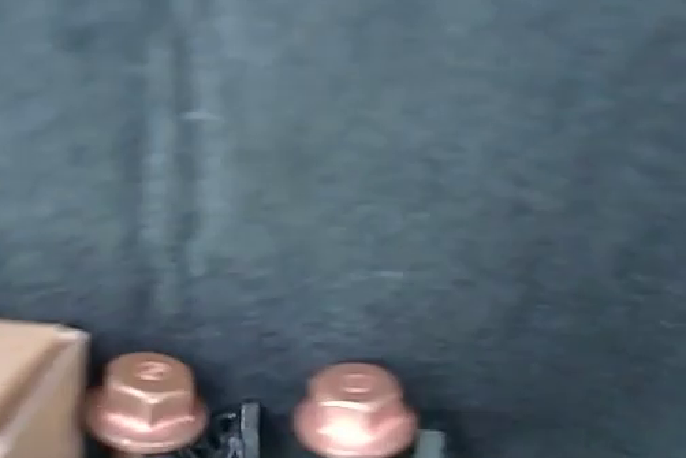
### open gripper how much for the copper bolt seen at (146, 409) in cm? No need to be exact.
Approximately 2cm.

### At what distance from the camera does the copper bolt seen at (146, 409) appear in cm? No need to be exact.
Approximately 10cm.

